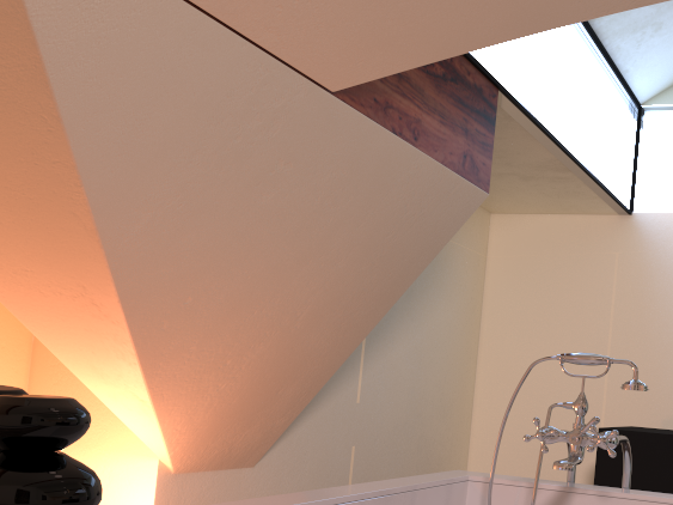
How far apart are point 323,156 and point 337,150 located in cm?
5

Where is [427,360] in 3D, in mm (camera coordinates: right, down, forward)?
(458, 544, 5296)

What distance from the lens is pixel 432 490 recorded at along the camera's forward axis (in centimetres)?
266

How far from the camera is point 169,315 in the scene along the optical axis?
266 centimetres

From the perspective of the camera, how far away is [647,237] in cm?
570

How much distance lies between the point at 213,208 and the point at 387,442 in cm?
266

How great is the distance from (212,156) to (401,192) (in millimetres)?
881

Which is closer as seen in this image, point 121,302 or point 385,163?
point 121,302

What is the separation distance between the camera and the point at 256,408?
3.44m

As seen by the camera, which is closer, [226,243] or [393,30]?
[393,30]

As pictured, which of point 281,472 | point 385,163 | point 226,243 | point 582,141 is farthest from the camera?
point 582,141

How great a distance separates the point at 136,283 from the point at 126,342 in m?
0.24

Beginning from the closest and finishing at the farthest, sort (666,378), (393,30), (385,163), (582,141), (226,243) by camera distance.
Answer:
(393,30), (226,243), (385,163), (582,141), (666,378)

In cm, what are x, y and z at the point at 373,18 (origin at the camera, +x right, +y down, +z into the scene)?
(8, -49, 228)

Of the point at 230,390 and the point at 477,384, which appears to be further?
the point at 477,384

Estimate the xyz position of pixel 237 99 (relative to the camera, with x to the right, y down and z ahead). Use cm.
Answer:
(-21, -32, 227)

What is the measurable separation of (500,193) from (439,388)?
3.47 feet

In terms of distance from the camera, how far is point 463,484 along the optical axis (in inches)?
114

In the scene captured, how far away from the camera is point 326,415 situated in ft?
14.1

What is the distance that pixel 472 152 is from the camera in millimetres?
3407

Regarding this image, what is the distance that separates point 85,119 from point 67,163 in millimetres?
113

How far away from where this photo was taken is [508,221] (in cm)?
606

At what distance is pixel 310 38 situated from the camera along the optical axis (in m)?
2.25
